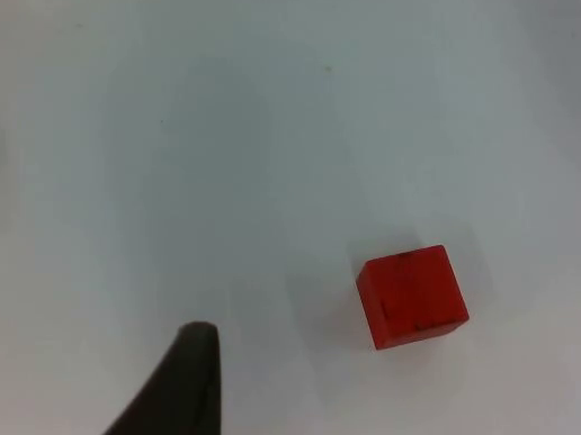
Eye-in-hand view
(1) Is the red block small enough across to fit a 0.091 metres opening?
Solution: yep
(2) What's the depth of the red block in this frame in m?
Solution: 0.414 metres
